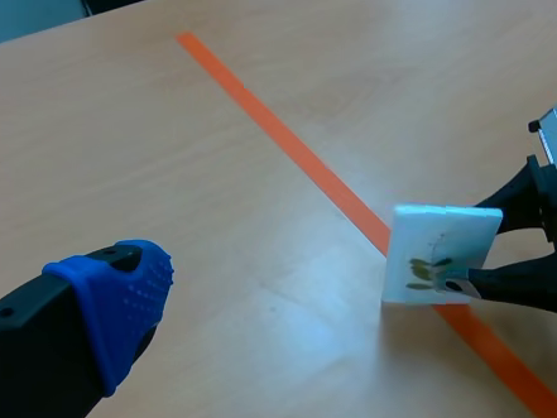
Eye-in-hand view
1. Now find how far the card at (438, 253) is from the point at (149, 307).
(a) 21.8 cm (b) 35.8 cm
a
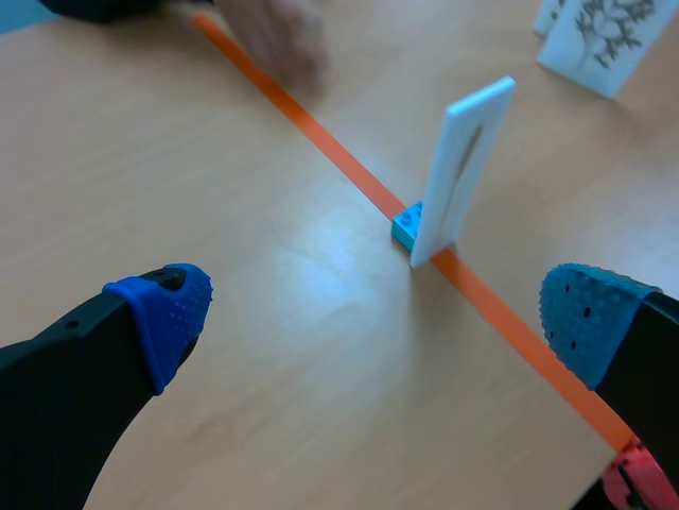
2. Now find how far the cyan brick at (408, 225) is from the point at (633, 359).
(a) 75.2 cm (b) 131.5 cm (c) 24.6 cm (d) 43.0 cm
c
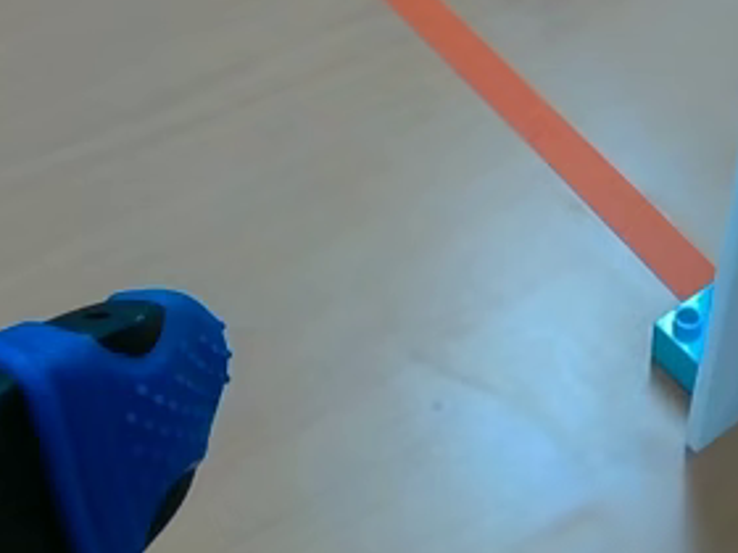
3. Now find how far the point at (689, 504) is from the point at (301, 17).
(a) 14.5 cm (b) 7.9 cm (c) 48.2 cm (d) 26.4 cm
d
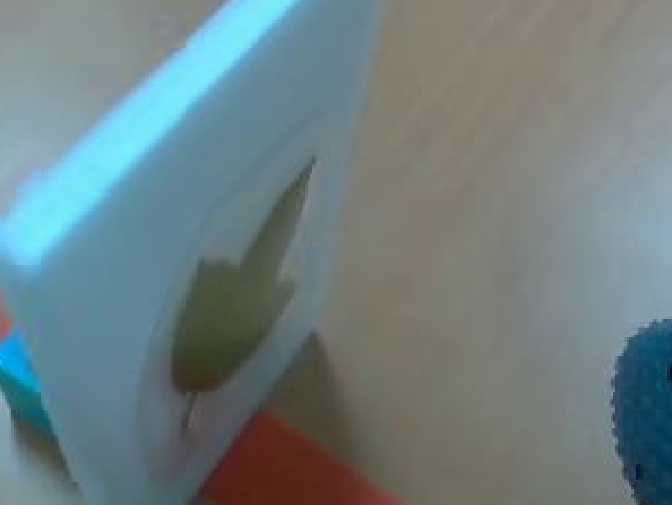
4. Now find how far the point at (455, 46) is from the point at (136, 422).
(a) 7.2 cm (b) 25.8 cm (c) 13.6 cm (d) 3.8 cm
c
